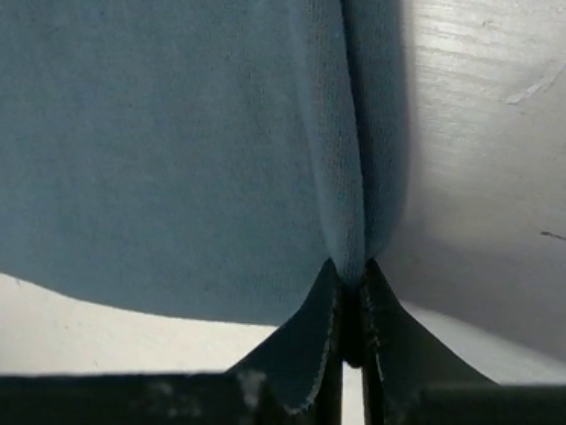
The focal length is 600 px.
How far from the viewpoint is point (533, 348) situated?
131mm

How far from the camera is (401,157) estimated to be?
12.6 centimetres

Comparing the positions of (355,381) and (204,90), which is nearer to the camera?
(355,381)

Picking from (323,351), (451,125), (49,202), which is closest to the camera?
(323,351)

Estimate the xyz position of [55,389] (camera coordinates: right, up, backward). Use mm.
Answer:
(-13, -10, -37)

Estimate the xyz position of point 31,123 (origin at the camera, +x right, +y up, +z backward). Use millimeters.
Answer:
(-76, 27, -191)

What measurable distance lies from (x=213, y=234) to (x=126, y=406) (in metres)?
0.134

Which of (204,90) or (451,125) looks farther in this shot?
(204,90)

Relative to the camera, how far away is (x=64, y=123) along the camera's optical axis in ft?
0.597

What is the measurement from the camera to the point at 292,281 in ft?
0.528

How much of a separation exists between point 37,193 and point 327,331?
0.140m

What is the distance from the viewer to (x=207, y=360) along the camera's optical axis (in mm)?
219

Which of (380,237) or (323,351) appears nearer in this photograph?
(323,351)

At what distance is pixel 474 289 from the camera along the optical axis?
0.133 metres

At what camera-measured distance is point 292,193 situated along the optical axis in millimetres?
144

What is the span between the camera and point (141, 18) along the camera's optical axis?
5.68 inches

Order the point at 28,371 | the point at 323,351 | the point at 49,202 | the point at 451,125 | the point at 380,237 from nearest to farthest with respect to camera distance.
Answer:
the point at 323,351 < the point at 451,125 < the point at 380,237 < the point at 49,202 < the point at 28,371

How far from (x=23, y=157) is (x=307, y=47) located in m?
0.121

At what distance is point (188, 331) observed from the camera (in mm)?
217

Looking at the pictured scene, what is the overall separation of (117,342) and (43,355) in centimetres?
7.5

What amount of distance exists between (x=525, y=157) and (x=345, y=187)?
0.039m

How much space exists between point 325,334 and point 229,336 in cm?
11.1

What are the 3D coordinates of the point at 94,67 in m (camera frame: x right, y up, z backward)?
(-0.049, 0.038, -0.163)
